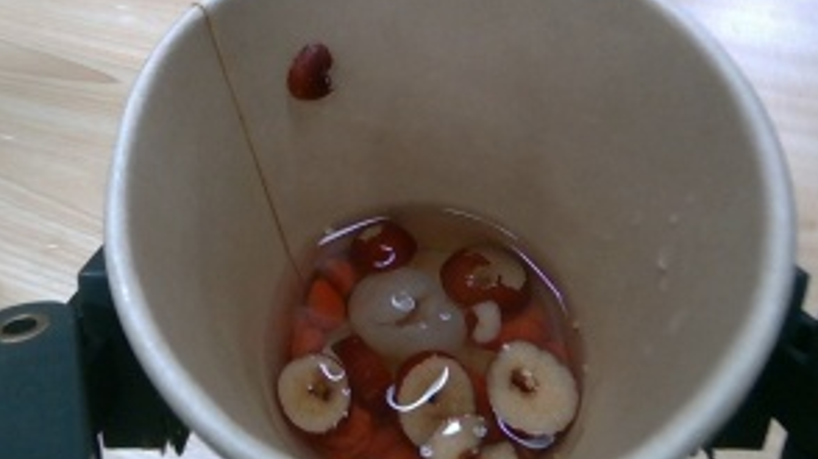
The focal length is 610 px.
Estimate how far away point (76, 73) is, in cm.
26.9
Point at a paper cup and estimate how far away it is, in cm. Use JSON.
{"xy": [440, 176], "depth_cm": 14.6}
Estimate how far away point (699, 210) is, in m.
0.08
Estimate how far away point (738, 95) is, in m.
0.07
